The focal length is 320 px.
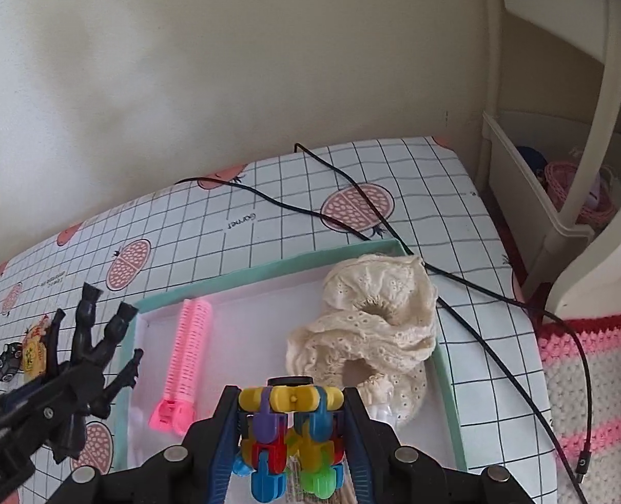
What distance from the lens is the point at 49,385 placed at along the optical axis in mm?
98

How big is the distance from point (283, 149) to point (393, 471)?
433mm

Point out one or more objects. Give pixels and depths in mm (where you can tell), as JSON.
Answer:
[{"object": "pink hair roller", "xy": [186, 355], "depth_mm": 206}, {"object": "black cable", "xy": [491, 294]}, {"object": "cream lace scrunchie", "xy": [370, 320]}, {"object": "teal-rimmed tray", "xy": [448, 385], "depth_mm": 157}, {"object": "multicoloured building-block toy", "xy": [289, 437], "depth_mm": 91}]

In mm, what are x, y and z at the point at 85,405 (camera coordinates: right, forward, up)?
(-111, 112, -71)

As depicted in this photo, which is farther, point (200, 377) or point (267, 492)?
point (200, 377)

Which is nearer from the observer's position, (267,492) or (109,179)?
(267,492)

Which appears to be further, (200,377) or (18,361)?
(18,361)

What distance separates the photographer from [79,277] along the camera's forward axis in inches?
13.30

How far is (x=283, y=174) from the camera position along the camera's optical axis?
1.156ft

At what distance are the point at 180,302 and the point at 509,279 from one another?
0.273 meters

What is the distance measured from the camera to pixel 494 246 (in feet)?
0.792

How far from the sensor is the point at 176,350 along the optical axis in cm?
21.3

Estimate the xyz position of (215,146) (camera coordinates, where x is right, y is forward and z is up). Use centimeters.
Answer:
(-13.4, 43.3, 16.0)

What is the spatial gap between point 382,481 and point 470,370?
156 mm

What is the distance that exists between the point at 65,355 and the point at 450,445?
1.263ft

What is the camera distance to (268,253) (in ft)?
0.934

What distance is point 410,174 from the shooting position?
0.313 meters

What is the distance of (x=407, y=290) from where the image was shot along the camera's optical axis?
0.184 m
